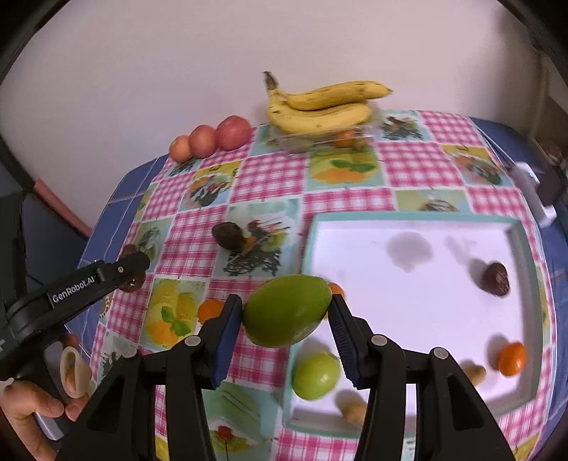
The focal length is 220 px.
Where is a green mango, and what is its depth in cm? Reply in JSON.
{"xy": [286, 310], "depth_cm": 10.1}
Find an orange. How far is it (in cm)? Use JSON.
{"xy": [209, 310], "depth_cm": 22.9}
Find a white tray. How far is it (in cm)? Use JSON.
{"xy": [401, 227], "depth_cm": 23.1}
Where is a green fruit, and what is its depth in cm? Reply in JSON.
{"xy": [316, 376], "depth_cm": 15.7}
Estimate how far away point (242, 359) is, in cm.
21.7
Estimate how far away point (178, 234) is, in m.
0.351
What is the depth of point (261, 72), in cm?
35.2
